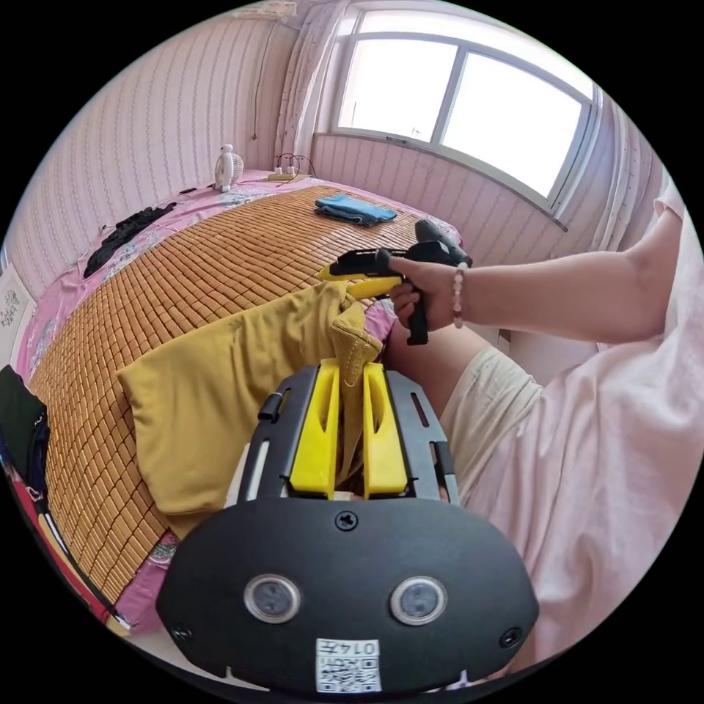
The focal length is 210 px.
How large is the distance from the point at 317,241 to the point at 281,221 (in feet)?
0.72

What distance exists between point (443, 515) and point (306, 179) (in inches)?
67.26

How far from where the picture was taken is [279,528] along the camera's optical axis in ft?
0.14

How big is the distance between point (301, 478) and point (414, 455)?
1.60 inches

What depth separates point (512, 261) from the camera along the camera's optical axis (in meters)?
1.22

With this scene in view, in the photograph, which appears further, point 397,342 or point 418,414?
point 397,342

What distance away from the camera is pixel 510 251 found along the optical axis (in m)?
1.18

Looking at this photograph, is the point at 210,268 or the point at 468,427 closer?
the point at 468,427

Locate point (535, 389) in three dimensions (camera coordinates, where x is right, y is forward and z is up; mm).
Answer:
(246, 217, -42)

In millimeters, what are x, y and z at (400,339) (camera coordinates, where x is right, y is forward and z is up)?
(89, 409, 39)

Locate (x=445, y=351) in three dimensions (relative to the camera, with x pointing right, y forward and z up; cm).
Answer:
(14.5, 31.7, 1.2)

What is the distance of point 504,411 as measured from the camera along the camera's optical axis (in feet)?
0.70

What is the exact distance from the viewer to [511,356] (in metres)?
1.21

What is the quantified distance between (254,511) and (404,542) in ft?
0.14

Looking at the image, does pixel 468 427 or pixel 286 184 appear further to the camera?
pixel 286 184

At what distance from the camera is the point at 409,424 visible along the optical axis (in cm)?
8.1

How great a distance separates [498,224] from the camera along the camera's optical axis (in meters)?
1.10

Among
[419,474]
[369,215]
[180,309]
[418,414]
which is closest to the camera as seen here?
[419,474]

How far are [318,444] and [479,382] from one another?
0.26 meters

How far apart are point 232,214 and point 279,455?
99.1 centimetres

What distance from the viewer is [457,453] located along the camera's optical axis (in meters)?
0.23

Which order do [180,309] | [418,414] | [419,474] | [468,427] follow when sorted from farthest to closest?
[180,309], [468,427], [418,414], [419,474]

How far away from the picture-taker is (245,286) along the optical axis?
414 mm
